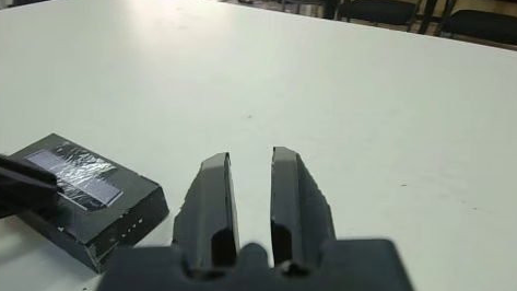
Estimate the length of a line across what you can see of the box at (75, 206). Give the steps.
True span ≈ 6.0 cm
Opposite edges: (52, 241), (107, 159)
Span in the image = √((107 − 52)² + (241 − 159)²) = 99 px
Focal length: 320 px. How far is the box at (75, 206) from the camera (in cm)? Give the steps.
Depth = focal length × true span / span in the image = 320 × 6.0 / 99 = 19.4 cm
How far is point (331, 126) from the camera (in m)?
0.303
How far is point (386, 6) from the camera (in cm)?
214.0
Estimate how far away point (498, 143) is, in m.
0.281
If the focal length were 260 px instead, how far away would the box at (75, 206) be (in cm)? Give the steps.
Depth = focal length × true span / span in the image = 260 × 6.0 / 99 = 15.8 cm
